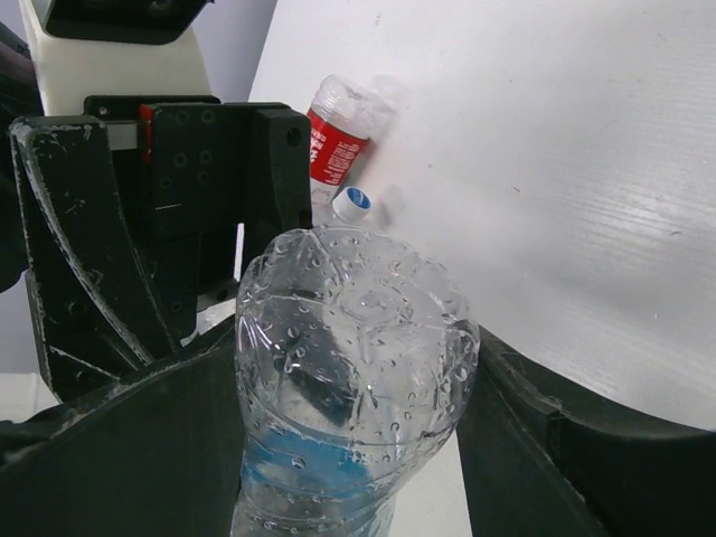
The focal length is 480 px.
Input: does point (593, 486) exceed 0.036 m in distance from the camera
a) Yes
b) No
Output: a
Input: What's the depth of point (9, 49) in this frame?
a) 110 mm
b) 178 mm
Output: b
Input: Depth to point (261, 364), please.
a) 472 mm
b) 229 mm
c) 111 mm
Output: c
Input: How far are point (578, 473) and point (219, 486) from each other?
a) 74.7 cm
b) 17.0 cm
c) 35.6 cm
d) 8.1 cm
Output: d
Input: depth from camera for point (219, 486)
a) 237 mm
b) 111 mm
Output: b
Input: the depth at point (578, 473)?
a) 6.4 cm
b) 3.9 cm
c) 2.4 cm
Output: a
